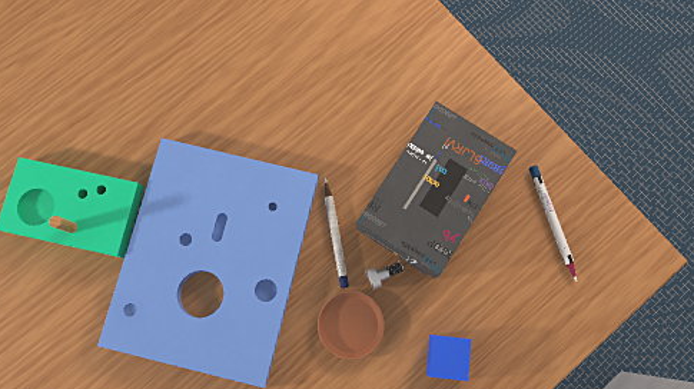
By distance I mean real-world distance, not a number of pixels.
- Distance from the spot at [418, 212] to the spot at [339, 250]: 9 centimetres
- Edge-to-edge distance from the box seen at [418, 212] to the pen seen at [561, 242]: 2 centimetres
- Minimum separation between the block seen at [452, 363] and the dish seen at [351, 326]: 5 centimetres
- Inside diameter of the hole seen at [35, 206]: 4 centimetres
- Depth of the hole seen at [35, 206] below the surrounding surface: 1 centimetre
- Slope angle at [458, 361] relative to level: 0 deg
